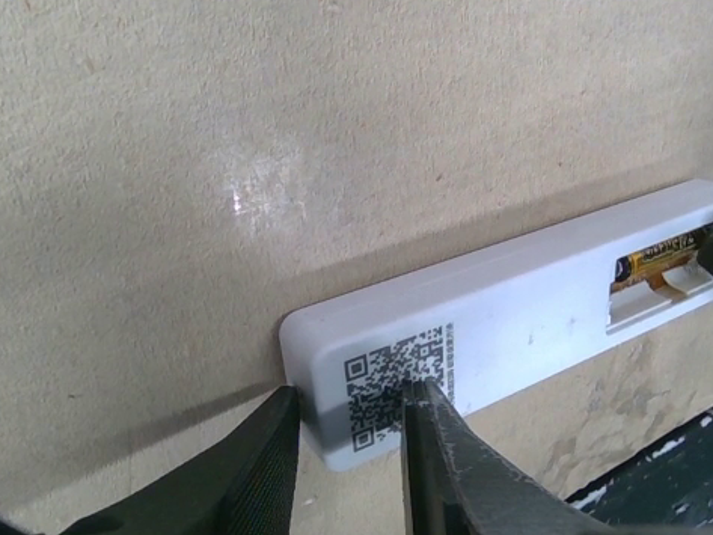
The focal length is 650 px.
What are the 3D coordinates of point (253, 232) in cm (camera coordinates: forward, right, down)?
(14.0, -2.2, -0.7)

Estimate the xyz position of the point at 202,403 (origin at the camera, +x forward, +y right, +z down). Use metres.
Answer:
(0.149, -0.035, 0.031)

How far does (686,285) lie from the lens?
0.188 m

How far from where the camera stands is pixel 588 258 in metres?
0.163

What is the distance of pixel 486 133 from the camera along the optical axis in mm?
160

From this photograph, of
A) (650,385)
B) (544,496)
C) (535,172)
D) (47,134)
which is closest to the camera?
(544,496)

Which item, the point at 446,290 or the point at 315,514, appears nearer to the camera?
the point at 446,290

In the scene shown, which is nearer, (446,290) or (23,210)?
(23,210)

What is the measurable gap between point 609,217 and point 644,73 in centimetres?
4.2

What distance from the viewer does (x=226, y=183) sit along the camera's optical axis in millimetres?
134

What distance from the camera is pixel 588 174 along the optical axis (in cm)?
18.2

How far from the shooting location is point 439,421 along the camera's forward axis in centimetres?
11.5

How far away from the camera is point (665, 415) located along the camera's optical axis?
9.99 inches

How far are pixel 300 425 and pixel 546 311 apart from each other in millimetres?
76

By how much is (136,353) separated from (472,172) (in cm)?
8.9

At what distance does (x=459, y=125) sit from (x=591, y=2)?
48mm

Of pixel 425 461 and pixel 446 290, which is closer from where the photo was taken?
pixel 425 461

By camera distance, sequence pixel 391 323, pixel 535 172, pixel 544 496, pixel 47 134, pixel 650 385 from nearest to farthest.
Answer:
pixel 544 496
pixel 47 134
pixel 391 323
pixel 535 172
pixel 650 385

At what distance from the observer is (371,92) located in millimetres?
142

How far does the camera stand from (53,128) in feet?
0.380

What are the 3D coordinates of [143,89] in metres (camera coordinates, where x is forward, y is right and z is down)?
(0.120, -0.038, -0.032)

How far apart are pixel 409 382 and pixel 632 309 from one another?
0.076 metres
